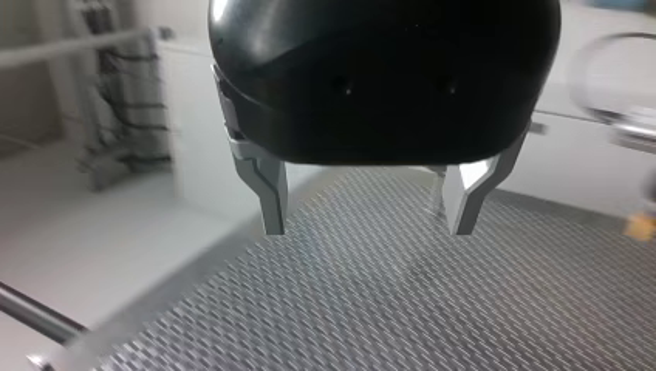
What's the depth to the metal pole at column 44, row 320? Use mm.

Relative to the camera, the metal pole at column 44, row 320 sits at a depth of 572 millimeters.

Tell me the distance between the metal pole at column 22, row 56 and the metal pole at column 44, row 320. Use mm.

The distance from the metal pole at column 22, row 56 to the metal pole at column 44, row 320 is 1904 millimeters.

